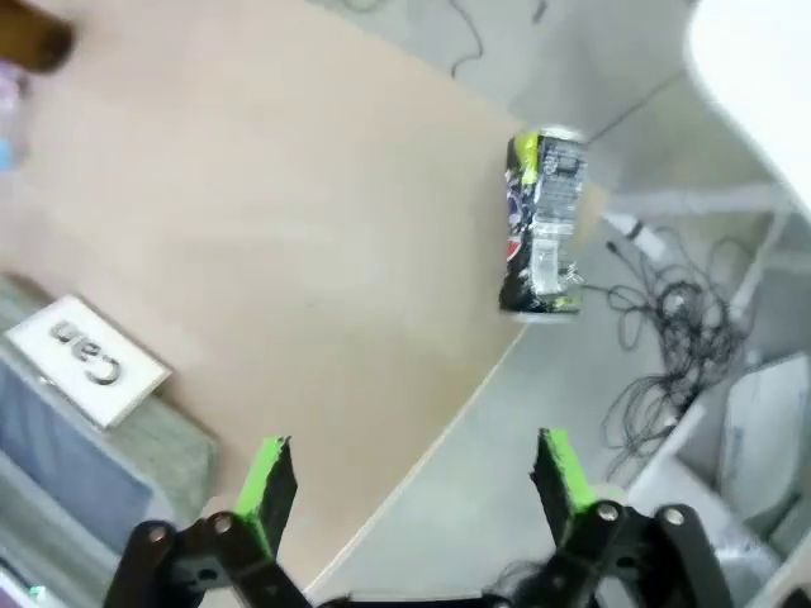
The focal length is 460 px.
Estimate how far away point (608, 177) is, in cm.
111.8
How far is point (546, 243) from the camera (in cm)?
25.0
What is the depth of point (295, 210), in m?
0.29
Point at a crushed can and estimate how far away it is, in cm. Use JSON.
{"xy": [544, 227], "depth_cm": 25.0}
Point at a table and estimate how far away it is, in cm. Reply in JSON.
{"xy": [255, 190], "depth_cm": 29.1}
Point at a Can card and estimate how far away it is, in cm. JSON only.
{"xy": [89, 361], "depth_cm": 26.6}
